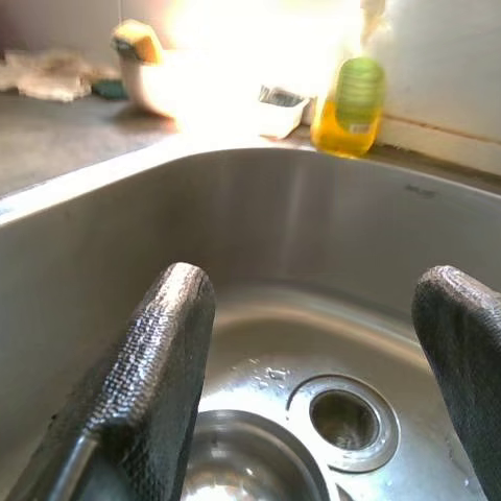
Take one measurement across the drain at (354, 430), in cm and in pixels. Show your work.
Physical span ≈ 10.2 cm
Edges: (310, 380), (384, 463)
Span in the image = √((384 - 310)² + (463 - 380)²) = 111 px
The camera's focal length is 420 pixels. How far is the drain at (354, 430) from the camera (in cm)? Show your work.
Depth = focal length × physical span / span in the image = 420 × 10.2 / 111 = 38.6 cm
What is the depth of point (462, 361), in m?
0.080
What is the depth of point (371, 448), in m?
0.380
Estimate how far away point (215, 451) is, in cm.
33.8
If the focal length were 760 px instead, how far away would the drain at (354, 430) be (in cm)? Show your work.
Depth = focal length × physical span / span in the image = 760 × 10.2 / 111 = 69.8 cm
